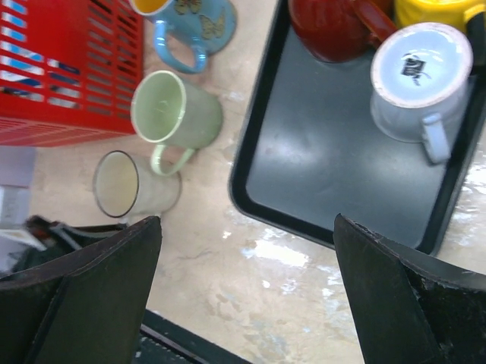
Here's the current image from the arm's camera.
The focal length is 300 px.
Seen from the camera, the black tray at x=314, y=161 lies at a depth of 35.7 cm.
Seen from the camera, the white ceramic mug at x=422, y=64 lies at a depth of 23.0 cm.
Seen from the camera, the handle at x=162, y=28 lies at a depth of 34.0 cm.
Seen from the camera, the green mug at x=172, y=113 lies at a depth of 43.2 cm.
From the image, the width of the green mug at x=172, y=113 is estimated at 9.6 cm.
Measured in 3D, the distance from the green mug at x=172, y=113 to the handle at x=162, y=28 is 12.0 cm.
